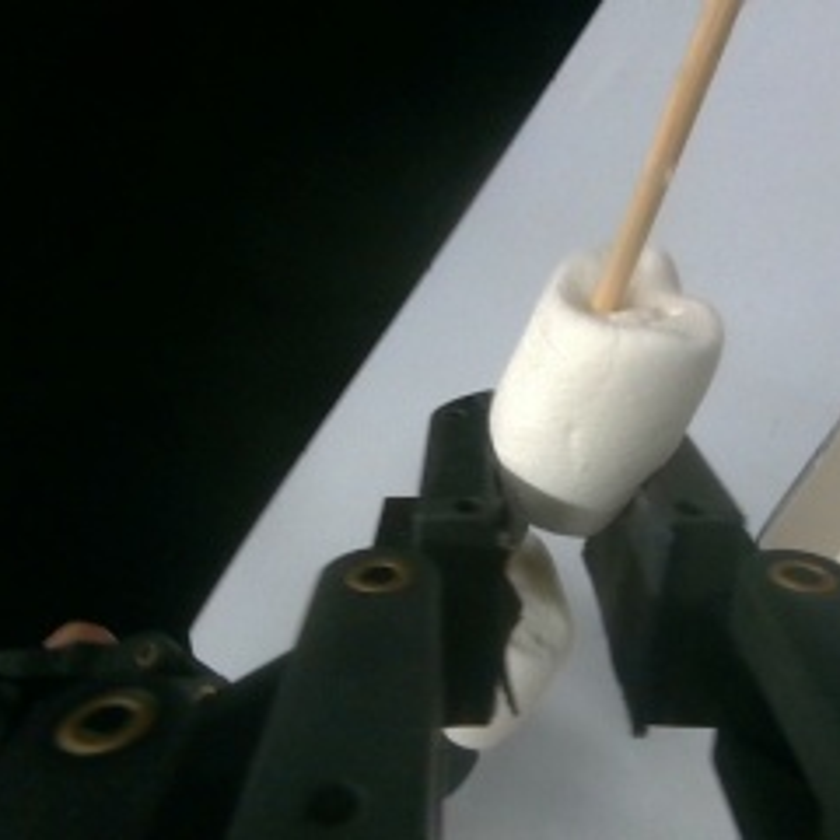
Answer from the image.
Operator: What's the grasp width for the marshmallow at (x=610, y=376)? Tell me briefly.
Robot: 2.1 cm
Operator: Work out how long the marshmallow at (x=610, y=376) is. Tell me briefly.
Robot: Around 3.5 cm, longest side.
